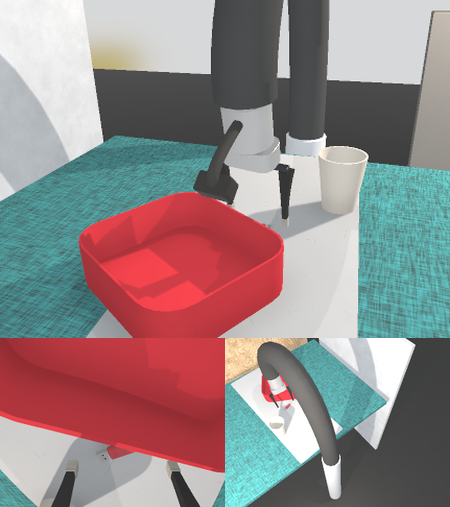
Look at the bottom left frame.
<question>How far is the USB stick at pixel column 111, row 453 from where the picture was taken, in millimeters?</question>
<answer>Roughly 176 mm.</answer>
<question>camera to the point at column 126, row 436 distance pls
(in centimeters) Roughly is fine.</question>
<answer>The point at column 126, row 436 sits about 10 cm away.</answer>
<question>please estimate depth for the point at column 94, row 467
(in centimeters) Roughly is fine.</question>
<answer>Approximately 20 cm.</answer>
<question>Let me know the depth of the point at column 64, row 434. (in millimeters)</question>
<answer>Estimated at 172 mm.</answer>
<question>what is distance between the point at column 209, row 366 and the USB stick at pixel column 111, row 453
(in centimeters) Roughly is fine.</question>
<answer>They're about 11 cm apart.</answer>
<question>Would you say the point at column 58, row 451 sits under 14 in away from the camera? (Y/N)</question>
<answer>Y</answer>
